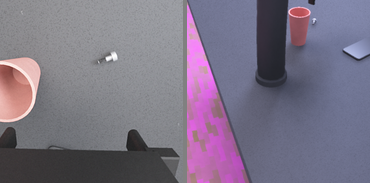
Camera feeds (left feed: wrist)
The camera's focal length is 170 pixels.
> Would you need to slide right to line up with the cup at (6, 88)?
No
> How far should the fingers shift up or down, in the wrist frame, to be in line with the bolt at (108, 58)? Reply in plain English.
Target offset 55 mm up.
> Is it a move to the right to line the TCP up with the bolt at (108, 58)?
Yes
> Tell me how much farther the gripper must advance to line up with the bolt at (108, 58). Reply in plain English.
132 mm forward.
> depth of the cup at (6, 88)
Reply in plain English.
That's 241 mm.
